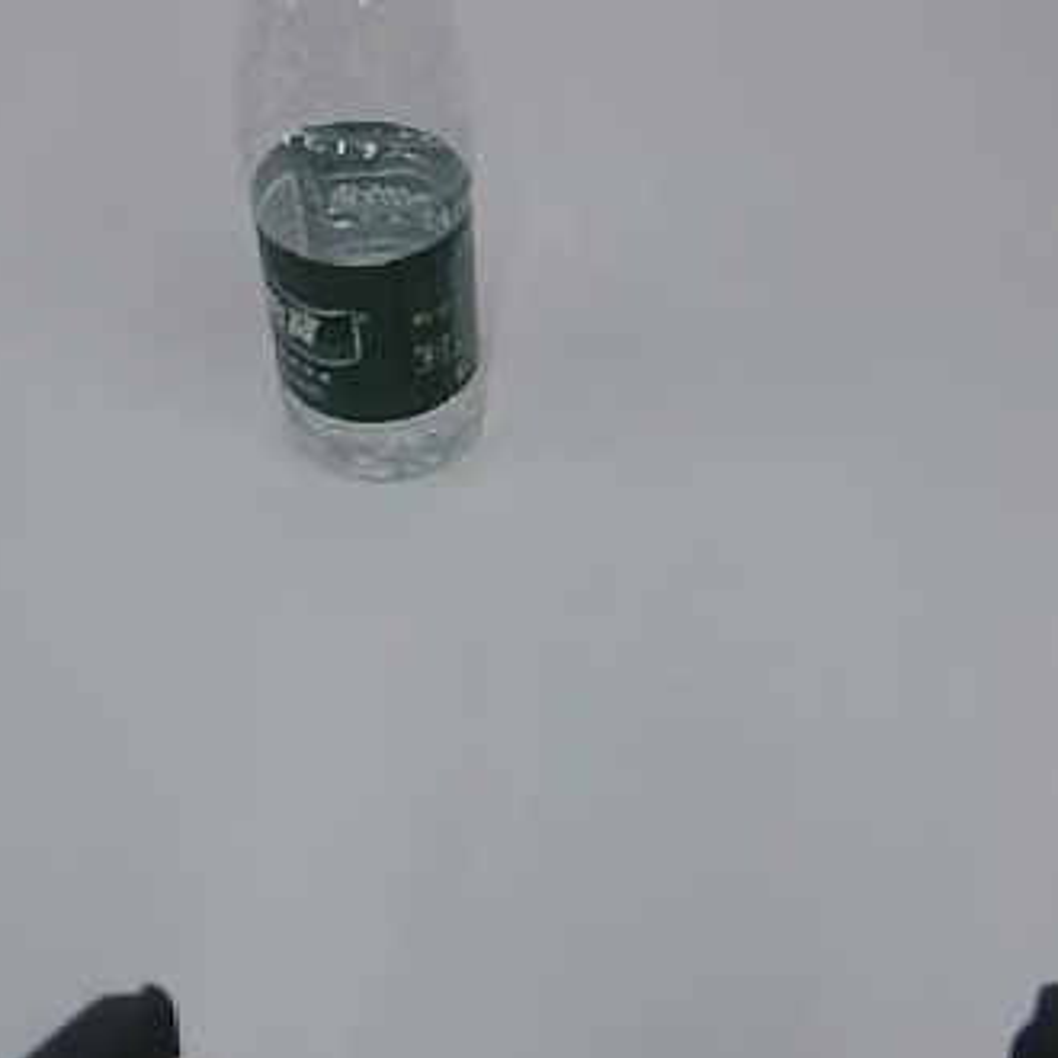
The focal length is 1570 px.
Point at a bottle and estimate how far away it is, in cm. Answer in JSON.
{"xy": [351, 88], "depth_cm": 35.1}
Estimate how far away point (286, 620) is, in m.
0.400
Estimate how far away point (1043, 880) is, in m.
0.368
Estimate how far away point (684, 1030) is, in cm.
34.1
